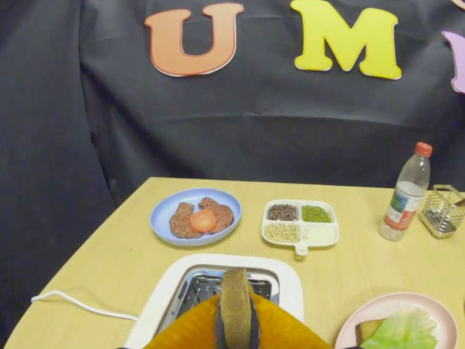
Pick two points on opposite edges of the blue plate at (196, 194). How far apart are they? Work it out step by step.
Real size ≈ 20.1 cm
Opposite edges: (150, 217), (240, 217)
Size in the image = 240 - 150 = 90 px
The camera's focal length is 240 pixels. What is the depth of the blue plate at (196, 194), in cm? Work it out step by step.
Depth = focal length * real size / size in the image = 240 * 20.1 / 90 = 53.6 cm
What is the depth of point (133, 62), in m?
0.583
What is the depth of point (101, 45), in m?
0.517
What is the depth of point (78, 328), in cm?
23.4
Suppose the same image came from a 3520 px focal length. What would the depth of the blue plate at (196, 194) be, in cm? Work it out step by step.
Depth = focal length * real size / size in the image = 3520 * 20.1 / 90 = 786.1 cm
